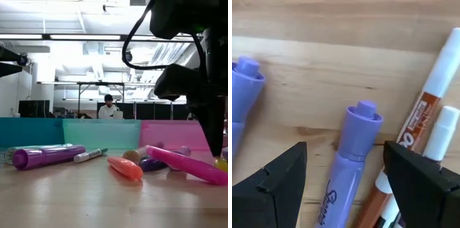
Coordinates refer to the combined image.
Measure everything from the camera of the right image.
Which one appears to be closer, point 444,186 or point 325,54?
point 444,186

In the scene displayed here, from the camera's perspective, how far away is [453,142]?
12.3 cm

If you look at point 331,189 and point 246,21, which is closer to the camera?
point 246,21

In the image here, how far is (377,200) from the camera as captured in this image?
12.1 centimetres

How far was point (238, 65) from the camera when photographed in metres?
0.088

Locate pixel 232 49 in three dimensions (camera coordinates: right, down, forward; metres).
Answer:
(-0.055, -0.031, 0.094)

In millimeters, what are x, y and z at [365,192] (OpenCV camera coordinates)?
(12, 49, 129)

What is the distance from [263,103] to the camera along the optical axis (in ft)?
0.341

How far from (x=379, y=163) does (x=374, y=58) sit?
6.0cm

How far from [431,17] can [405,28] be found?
0.50 inches

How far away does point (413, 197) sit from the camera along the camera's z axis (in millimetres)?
78

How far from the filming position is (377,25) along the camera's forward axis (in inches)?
3.85

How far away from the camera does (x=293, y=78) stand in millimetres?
102

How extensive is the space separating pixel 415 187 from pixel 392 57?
0.199ft

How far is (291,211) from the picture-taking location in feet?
0.248

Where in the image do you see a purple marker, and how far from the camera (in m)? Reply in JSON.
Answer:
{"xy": [355, 142], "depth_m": 0.103}

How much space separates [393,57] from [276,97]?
6.3cm
